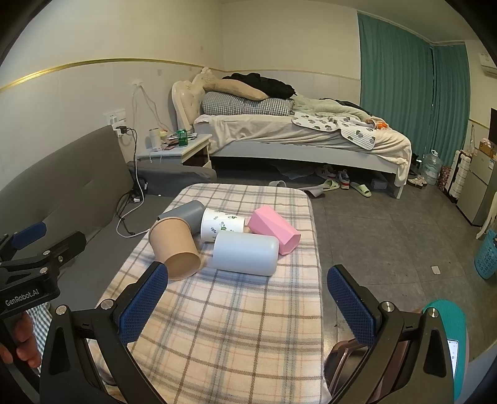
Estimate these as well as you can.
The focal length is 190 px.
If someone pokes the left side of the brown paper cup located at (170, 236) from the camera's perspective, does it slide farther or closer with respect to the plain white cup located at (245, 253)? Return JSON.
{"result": "closer"}
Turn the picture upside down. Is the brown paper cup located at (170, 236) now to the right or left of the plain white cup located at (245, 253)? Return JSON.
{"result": "right"}
